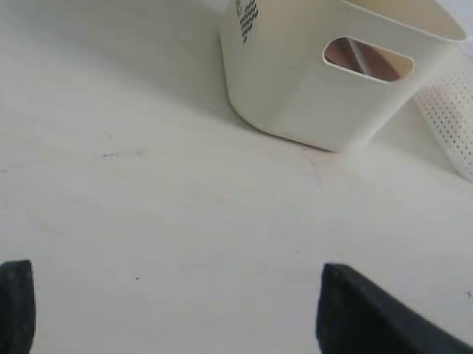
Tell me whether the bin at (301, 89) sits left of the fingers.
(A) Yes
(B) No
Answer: B
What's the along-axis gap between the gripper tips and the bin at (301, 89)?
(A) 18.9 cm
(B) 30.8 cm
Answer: B
